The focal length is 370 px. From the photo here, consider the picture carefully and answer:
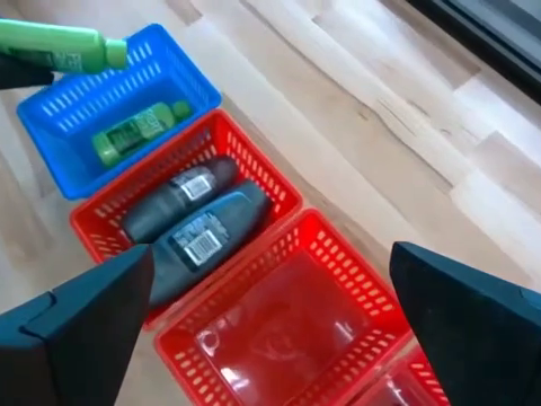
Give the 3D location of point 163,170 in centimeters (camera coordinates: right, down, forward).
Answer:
(-9.3, -2.8, 31.4)

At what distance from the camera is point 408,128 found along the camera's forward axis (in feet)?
1.206

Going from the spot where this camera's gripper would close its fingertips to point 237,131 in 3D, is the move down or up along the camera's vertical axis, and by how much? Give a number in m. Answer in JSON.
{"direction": "up", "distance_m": 0.077}

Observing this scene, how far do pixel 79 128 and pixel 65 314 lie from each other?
0.352m

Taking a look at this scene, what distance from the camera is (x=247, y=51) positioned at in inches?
15.71

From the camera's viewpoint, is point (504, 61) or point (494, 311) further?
point (504, 61)

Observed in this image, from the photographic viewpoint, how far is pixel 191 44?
403 mm

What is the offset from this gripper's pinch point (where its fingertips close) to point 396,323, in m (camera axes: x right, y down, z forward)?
(0.087, 0.068, 0.161)

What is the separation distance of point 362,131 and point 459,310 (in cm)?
30.5

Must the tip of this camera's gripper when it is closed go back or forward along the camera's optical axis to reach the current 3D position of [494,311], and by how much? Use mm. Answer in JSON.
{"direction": "back", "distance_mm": 38}

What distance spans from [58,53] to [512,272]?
0.397 m

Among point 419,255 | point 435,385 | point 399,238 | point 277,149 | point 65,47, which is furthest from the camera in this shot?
point 277,149

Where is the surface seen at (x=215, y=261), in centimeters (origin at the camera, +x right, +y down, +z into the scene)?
(-4.0, 4.2, 26.3)

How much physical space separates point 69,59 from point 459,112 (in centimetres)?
35.1

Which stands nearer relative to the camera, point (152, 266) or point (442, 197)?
point (152, 266)

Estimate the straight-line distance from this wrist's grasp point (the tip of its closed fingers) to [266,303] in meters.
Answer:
0.212

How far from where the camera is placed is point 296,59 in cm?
39.5

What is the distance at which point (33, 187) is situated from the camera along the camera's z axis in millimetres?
347

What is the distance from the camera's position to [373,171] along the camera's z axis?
0.353 meters

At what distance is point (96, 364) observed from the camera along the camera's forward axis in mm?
71

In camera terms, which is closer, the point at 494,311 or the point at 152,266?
the point at 494,311

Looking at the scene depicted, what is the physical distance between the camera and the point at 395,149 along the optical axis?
0.361 meters

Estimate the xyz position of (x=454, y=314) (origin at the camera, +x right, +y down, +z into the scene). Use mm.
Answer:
(40, 24, 83)

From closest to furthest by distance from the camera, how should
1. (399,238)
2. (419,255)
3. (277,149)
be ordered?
1. (419,255)
2. (399,238)
3. (277,149)

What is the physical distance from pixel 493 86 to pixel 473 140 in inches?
2.67

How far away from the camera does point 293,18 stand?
1.357ft

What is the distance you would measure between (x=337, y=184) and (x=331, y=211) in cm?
2.7
